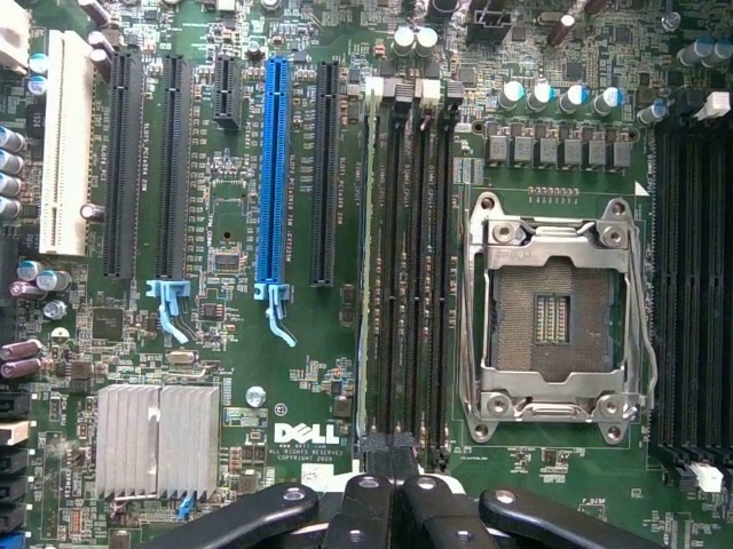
[request] What distance is the empty processor socket near [557, 303] from the camera at?
1. 18.8 cm
2. 10.4 cm
[reply] 1
[request] Depth estimate for the finned silver heatsink near [157, 438], please.
1. 17.7 cm
2. 36.8 cm
3. 8.5 cm
4. 76.7 cm
[reply] 1
[request] What depth would a depth sensor at the camera report for the surface at [195, 447]?
1. 43.9 cm
2. 27.9 cm
3. 17.8 cm
4. 69.1 cm
[reply] 3
[request] In this picture, how far from the camera is the motherboard near [229, 343]?
1. 33.3 cm
2. 10.5 cm
3. 18.7 cm
[reply] 3
